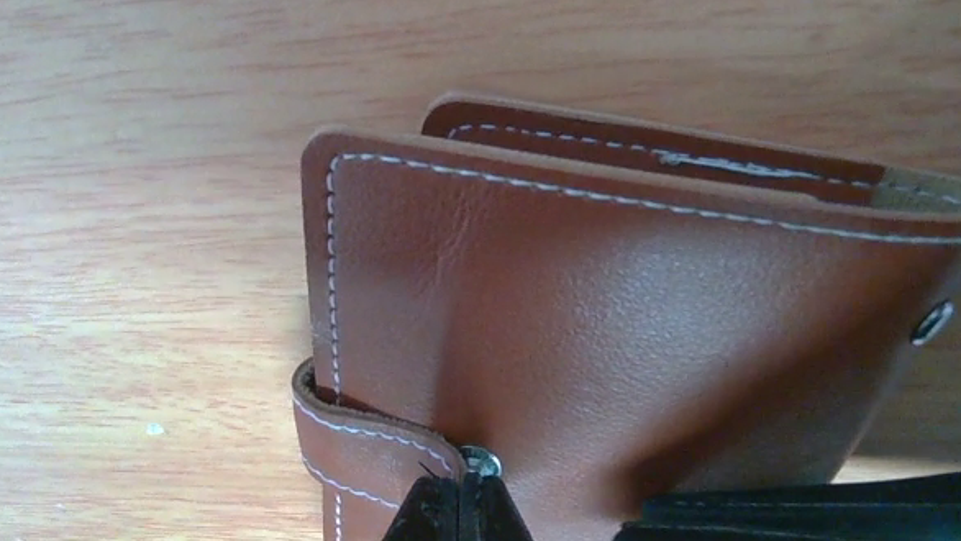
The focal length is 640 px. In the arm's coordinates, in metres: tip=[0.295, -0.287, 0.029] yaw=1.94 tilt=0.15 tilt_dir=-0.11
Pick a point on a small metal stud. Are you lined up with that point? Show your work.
Small metal stud: at (938, 317)
Going straight down, the gripper lands at: (462, 464)
Offset right in the image ≈ 0.061 m
Offset up in the image ≈ 0.033 m
Image right, in the arm's axes = (cos(yaw), sin(yaw)) = (cos(1.94), sin(1.94)) = (-0.361, 0.933)
Image up, in the arm's axes = (-sin(yaw), cos(yaw)) = (-0.933, -0.361)
Move = offset right × image right + offset up × image up = 0.061 × (-0.361, 0.933) + 0.033 × (-0.933, -0.361) = (-0.053, 0.045) m
Goal = tip + move = (0.295, -0.287) + (-0.053, 0.045) = (0.242, -0.242) m
Length of the move = √((-0.053)² + 0.045²) = 0.070 m
Lined up (within 0.02 m)? 0.070 ≥ 0.02, so no
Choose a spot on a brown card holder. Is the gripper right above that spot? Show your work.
Brown card holder: at (640, 309)
Going straight down, the gripper lands at: (462, 464)
Offset right in the image ≈ 0.023 m
Offset up in the image ≈ 0.033 m
Image right, in the arm's axes = (cos(yaw), sin(yaw)) = (cos(1.94), sin(1.94)) = (-0.361, 0.933)
Image up, in the arm's axes = (-sin(yaw), cos(yaw)) = (-0.933, -0.361)
Move = offset right × image right + offset up × image up = 0.023 × (-0.361, 0.933) + 0.033 × (-0.933, -0.361) = (-0.039, 0.010) m
Goal = tip + move = (0.295, -0.287) + (-0.039, 0.010) = (0.256, -0.277) m
Length of the move = √((-0.039)² + 0.010²) = 0.040 m
Lined up (within 0.02 m)? 0.040 ≥ 0.02, so no
